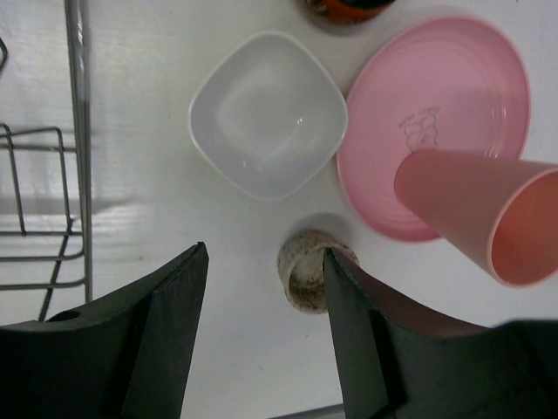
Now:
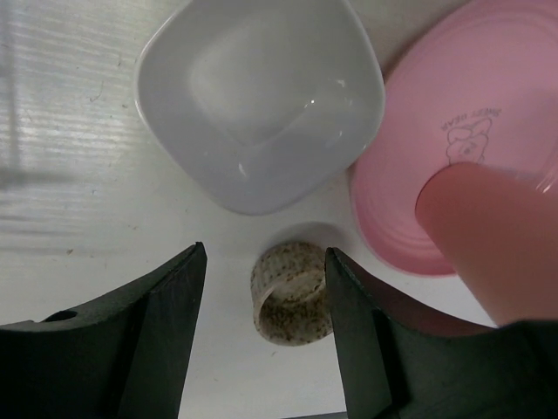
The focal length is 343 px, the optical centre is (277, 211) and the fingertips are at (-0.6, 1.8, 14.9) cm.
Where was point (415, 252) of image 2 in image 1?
[405, 226]
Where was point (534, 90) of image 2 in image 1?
[459, 89]
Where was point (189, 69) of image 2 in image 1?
[216, 112]
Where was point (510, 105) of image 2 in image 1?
[445, 102]
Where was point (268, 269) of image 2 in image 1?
[289, 251]
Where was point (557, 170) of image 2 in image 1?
[497, 144]
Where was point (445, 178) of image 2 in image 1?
[411, 164]
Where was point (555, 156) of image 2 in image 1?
[493, 134]
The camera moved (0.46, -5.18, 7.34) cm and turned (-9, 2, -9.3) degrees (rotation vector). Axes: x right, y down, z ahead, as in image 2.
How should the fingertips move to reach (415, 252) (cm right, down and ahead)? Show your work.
Same point in image 1: (405, 226)
Lens distortion: small
Without the rotation = (405, 226) rotated by (9, -2, 9.3) degrees = (392, 192)
Shift in y = 192 - 252 = -60 px
Pixels from centre = 192 - 211 = -19 px
Depth = (focal length × move down - pixels from centre × move ahead) / shift = (343 × (-5.18) - (-19) × 7.34) / (-60) = (-1776.74 - (-139.46)) / (-60) = -1637.28 / (-60) = 27.3 cm
Right of the camera = (x - centre x) × depth / focal length = (415 - 277) × 27.3 / 343 = 11.0 cm
Down from the camera = (y - centre y) × depth / focal length = (252 - 211) × 27.3 / 343 = 3.3 cm
From the fingertips = (right, down, depth) - fingertips = (11.0, 3.3, 27.3) - (-0.6, 1.8, 14.9) = (11.6, 1.5, 12.4) cm
Between the fingers? no
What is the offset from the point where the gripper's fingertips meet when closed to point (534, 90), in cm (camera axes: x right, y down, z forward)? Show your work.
Same point in image 1: (459, 89)
Lens distortion: small
Without the rotation = (459, 89) rotated by (9, -2, 9.3) degrees = (477, 60)
Shift in x = 477 - 534 = -57 px
Pixels from centre = 477 - 277 = 200 px
Depth = (focal length × move right - pixels from centre × move ahead) / shift = (343 × 0.46 - 200 × 7.34) / (-57) = (157.78 - 1468) / (-57) = -1310.22 / (-57) = 23.0 cm
Right of the camera ≈ 17.5 cm
Down from the camera ≈ -8.3 cm
From the fingertips = (right, down, depth) - fingertips = (17.5, -8.3, 23.0) - (-0.6, 1.8, 14.9) = (18.1, -10.1, 8.1) cm
Between the fingers? no
